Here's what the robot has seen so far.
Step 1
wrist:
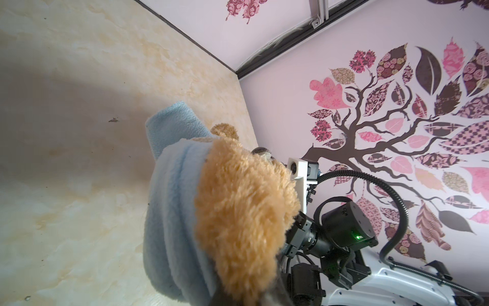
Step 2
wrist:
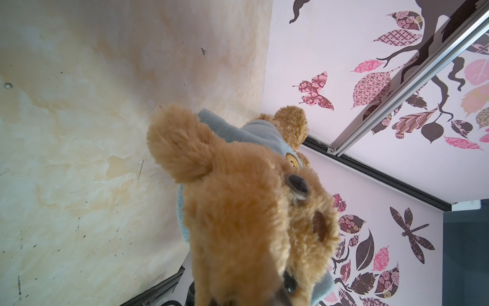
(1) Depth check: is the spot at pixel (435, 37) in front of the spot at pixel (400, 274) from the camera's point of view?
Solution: Yes.
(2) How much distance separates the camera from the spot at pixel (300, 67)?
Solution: 618 mm.
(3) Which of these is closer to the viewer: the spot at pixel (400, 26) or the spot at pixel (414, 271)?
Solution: The spot at pixel (400, 26).
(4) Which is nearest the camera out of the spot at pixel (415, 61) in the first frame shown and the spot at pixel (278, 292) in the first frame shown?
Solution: The spot at pixel (278, 292) in the first frame shown.
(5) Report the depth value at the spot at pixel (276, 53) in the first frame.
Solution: 799 mm.
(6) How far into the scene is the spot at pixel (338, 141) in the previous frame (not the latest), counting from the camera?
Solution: 702 mm.
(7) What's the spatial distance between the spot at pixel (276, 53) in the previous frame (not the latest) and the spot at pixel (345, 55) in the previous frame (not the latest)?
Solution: 288 mm.
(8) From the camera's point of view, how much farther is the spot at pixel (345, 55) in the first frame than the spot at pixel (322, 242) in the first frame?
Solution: 378 mm.
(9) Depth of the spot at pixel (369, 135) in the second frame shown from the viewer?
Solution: 697 mm.
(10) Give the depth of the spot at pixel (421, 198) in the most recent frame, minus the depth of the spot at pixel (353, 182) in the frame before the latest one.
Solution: 105 mm.
